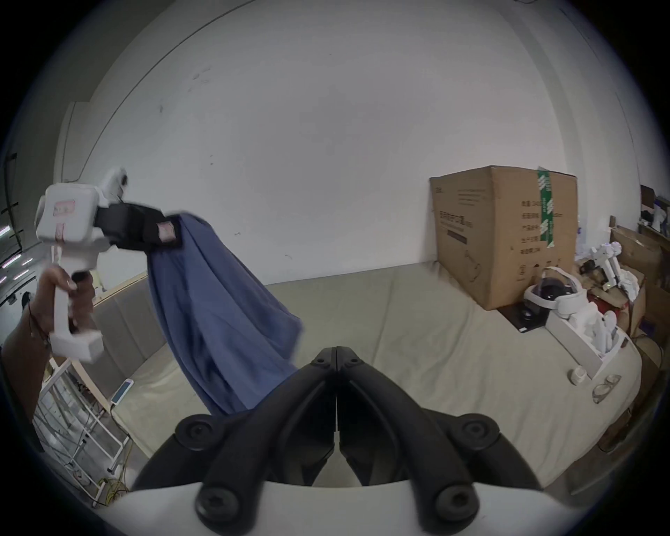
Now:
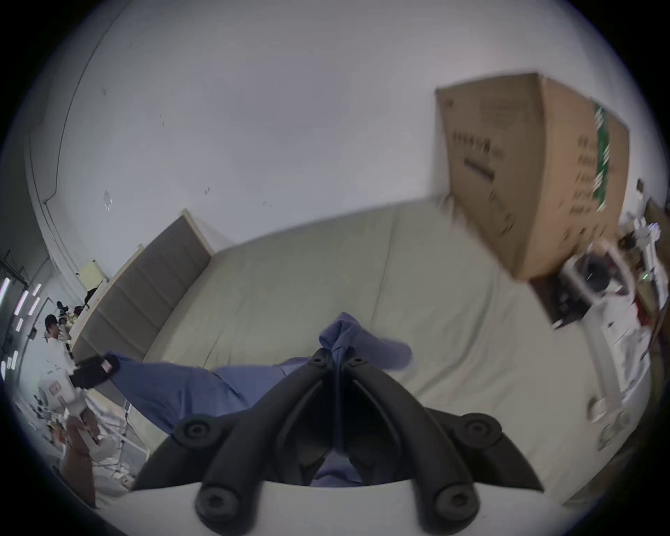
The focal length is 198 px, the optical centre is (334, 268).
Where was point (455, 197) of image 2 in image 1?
[440, 262]
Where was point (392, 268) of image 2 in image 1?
[392, 308]
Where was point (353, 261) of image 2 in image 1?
[360, 304]
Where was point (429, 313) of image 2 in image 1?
[422, 333]
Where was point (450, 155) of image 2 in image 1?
[438, 228]
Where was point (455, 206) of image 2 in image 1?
[440, 268]
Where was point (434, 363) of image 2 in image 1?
[428, 362]
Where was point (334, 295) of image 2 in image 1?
[347, 324]
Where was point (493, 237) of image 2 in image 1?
[469, 285]
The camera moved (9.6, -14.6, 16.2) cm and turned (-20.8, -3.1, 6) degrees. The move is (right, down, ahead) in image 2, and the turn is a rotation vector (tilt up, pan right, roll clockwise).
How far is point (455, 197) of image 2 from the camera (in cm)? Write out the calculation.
Same point in image 1: (440, 262)
Lens distortion: too large to triangulate
Estimated depth ~ 78.4 cm
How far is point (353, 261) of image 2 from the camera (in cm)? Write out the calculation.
Same point in image 1: (360, 304)
Lens distortion: small
With the camera's turn undone = (360, 304) rotated by (20.8, 3.1, -6) degrees = (371, 228)
Disparity in y = 228 - 261 = -33 px
Pixels from centre = 228 - 268 = -40 px
Depth = (focal length * move down - pixels from centre * move ahead) / disparity = (198 * (-14.6) - (-40) * 16.2) / (-33) = (-2890.8 - (-648)) / (-33) = -2242.8 / (-33) = 68.0 cm
